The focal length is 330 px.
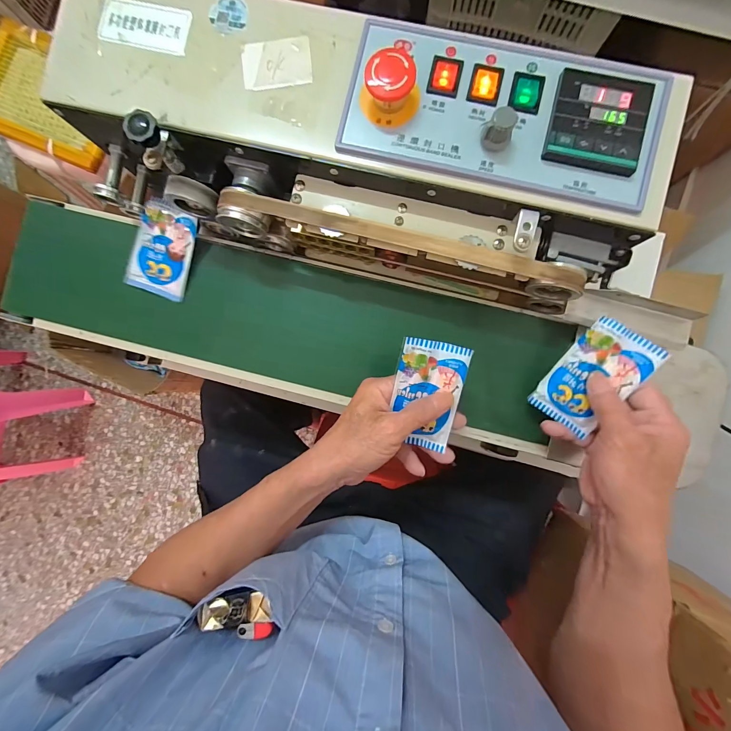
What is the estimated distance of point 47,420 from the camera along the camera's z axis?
127.0 centimetres

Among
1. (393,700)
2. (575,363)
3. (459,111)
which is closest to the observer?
(393,700)

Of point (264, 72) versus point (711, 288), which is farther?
point (711, 288)

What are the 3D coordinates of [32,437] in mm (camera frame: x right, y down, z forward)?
(-1273, 276, 1271)

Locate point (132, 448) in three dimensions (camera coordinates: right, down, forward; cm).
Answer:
(-88.5, 31.3, 126.1)

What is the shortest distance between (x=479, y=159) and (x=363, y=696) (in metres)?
0.374

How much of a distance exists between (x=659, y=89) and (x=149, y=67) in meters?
0.424

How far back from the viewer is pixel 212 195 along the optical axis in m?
0.319

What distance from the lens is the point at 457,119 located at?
0.273 metres

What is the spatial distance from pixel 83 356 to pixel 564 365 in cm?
105.2

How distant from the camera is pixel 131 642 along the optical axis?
0.218 m

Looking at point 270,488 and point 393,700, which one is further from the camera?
point 270,488

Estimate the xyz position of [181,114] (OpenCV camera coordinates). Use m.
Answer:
(-0.161, -0.220, 0.291)

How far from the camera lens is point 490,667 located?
0.226 meters

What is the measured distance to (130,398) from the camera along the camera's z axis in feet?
4.129

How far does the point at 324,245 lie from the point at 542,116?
21.6 centimetres

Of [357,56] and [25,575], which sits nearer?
[357,56]

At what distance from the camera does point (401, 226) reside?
0.999ft

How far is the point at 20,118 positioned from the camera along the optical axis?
0.850 meters

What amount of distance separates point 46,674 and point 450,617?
252mm

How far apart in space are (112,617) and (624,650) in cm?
39.4

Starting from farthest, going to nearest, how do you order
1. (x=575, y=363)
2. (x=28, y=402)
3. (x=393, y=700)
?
(x=28, y=402)
(x=575, y=363)
(x=393, y=700)

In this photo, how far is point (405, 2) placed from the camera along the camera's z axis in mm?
929
